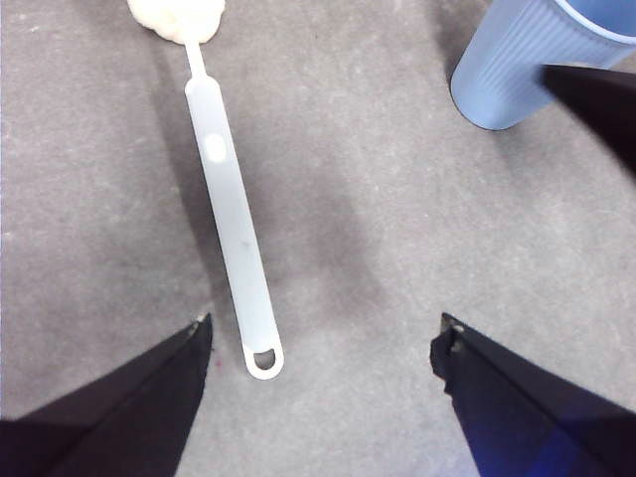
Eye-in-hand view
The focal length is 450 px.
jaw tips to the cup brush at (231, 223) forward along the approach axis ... 120 millimetres
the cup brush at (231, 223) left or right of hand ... Left
